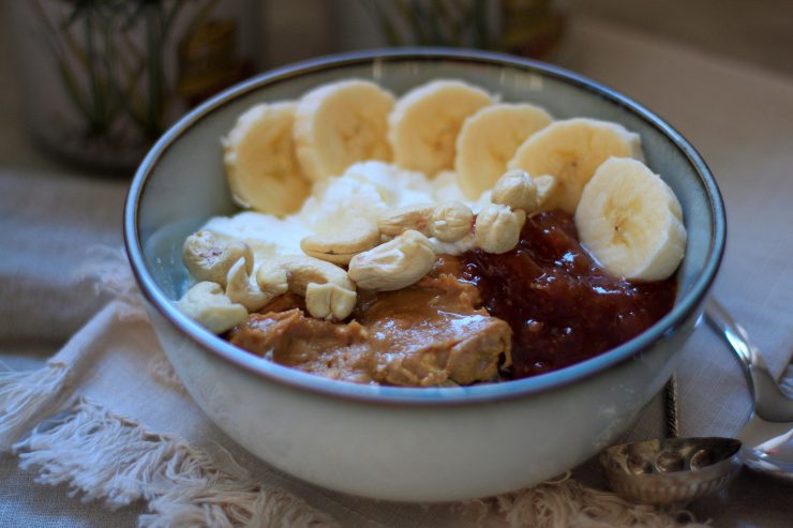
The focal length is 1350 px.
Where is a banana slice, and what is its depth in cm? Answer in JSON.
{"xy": [573, 154], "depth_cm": 38.5}
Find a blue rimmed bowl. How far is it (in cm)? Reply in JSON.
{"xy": [412, 418], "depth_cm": 29.9}
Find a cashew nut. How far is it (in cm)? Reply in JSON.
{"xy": [430, 221], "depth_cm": 36.0}
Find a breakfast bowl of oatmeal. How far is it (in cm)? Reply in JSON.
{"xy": [424, 268], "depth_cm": 34.5}
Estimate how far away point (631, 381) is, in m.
0.312
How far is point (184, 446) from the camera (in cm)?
34.6
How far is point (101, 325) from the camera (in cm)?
38.5
